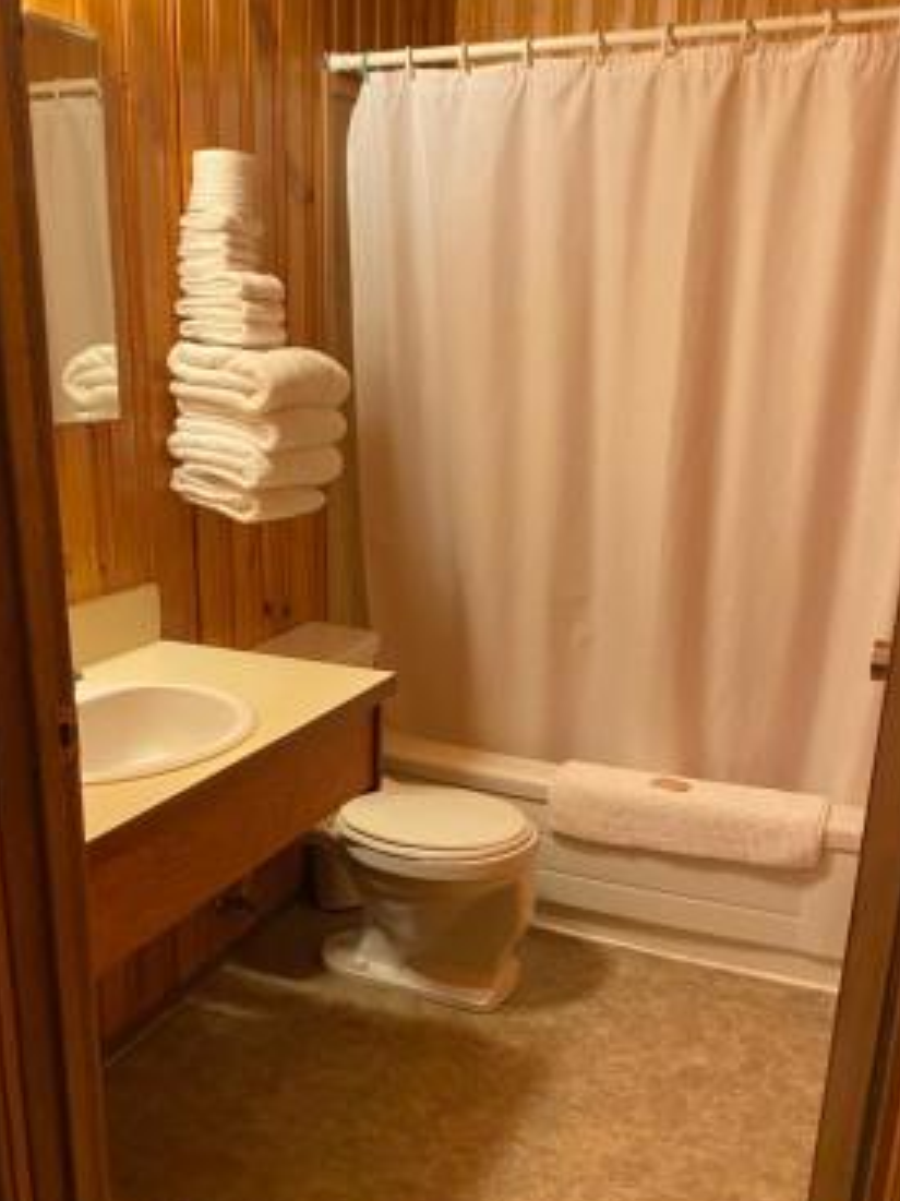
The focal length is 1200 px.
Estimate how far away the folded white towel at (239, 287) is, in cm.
229.6
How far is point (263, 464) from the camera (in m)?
2.367
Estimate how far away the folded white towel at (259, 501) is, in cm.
241.0
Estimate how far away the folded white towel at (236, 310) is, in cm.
231.7
